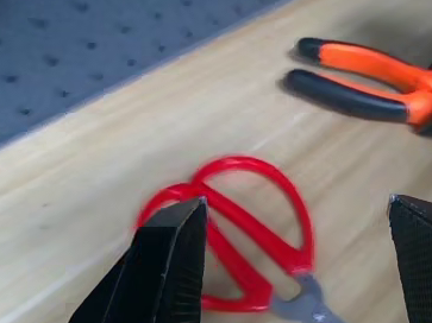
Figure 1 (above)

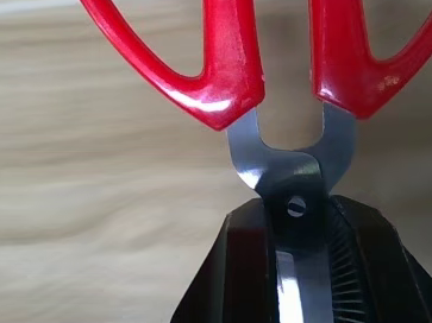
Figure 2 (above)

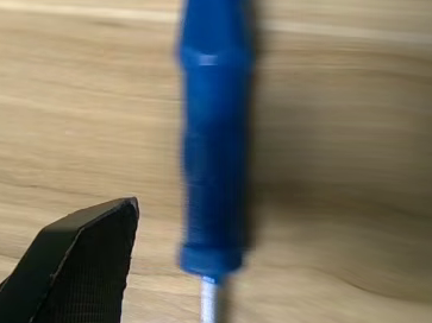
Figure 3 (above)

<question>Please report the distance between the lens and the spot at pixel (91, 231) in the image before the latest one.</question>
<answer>14.8 cm.</answer>
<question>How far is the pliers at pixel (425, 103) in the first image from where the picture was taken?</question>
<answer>28.2 cm.</answer>
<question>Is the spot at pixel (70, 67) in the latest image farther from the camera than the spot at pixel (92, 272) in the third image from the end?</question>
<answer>No.</answer>
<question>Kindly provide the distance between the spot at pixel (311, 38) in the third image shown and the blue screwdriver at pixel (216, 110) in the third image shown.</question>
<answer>3.7 cm.</answer>
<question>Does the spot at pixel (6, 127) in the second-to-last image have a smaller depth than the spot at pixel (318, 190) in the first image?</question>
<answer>Yes.</answer>
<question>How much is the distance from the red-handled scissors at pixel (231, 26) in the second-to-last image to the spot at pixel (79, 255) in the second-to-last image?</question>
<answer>9.4 cm.</answer>
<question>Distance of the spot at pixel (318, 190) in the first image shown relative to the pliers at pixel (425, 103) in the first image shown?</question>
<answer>9.0 cm.</answer>
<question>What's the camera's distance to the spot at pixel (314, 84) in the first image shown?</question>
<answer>30.1 cm.</answer>
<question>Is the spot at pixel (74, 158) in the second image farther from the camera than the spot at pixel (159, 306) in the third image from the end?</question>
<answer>Yes.</answer>
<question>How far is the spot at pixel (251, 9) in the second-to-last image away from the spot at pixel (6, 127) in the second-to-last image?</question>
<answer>10.2 cm.</answer>
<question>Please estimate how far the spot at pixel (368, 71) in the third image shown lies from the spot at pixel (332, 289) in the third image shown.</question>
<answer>6.5 cm.</answer>
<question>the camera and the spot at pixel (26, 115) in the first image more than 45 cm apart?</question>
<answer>No.</answer>
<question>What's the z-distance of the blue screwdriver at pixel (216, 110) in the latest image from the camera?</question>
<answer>13.7 cm.</answer>
